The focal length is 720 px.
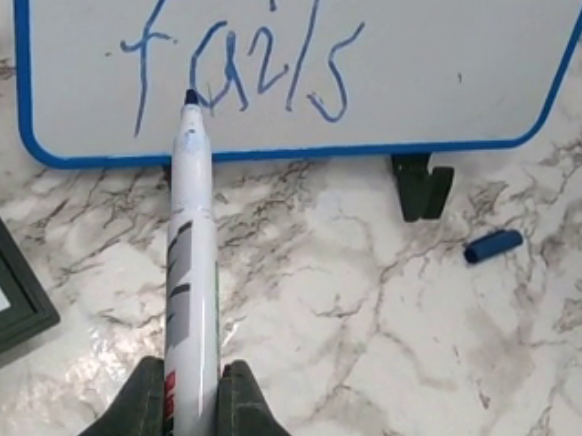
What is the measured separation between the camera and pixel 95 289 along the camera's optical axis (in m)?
0.32

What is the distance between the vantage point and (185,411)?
0.381 ft

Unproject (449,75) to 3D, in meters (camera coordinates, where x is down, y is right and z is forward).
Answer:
(-0.075, 0.083, 0.396)

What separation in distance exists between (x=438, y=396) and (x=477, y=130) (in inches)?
5.96

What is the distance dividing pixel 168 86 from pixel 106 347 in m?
0.12

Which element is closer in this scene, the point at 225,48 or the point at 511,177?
the point at 225,48

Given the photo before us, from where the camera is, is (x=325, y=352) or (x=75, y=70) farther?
(x=325, y=352)

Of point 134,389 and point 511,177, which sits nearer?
point 134,389

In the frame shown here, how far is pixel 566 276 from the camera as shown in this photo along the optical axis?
0.47m

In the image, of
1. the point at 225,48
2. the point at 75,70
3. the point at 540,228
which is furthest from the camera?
the point at 540,228

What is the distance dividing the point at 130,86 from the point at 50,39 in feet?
0.13

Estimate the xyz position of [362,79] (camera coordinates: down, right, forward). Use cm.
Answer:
(-6.9, 3.5, 37.4)

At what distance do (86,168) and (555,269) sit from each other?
1.002 feet

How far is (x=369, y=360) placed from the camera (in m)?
0.38

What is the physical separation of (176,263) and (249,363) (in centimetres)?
21.8

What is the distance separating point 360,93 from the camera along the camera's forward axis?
0.38m

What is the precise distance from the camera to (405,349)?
0.39 metres

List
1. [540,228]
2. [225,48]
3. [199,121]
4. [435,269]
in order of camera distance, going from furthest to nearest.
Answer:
[540,228]
[435,269]
[225,48]
[199,121]

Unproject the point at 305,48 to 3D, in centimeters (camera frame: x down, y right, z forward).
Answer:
(-8.1, 0.6, 35.5)

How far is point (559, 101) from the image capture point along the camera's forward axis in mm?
553

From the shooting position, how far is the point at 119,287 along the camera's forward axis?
1.075 feet

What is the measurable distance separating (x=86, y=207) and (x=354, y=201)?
0.16m

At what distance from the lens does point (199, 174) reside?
0.14 metres
